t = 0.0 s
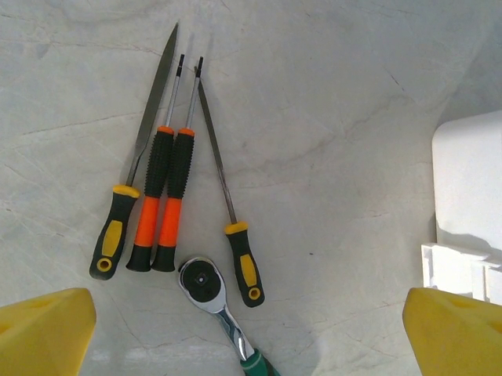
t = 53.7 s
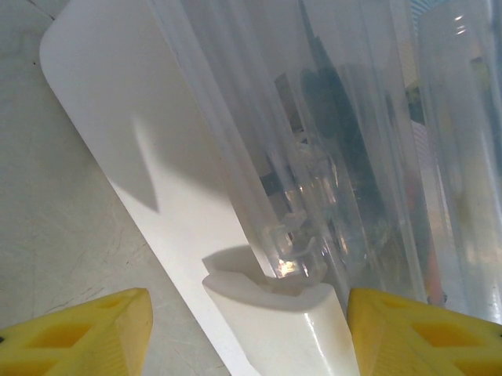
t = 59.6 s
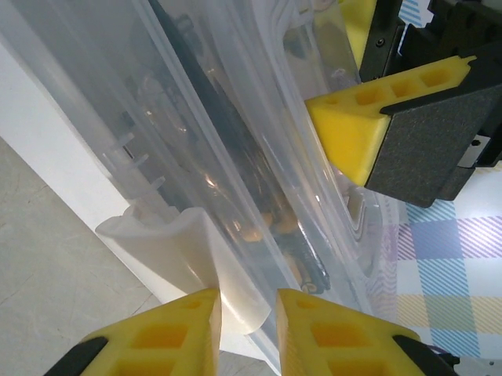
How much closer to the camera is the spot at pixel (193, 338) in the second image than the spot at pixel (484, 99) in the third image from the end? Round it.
0.14 m.
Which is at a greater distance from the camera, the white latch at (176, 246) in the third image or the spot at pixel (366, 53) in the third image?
The spot at pixel (366, 53) in the third image.
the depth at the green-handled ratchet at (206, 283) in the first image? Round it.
0.20 m.
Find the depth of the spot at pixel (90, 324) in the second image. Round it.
0.07 m.
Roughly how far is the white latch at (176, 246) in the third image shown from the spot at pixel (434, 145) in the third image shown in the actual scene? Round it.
0.10 m.
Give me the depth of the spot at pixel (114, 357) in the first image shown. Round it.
0.21 m.
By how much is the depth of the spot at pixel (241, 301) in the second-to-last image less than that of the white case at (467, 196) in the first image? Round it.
0.14 m.
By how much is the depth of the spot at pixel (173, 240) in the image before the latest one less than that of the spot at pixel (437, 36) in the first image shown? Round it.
0.15 m.
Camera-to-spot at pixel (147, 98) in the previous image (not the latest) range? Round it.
0.09 m.
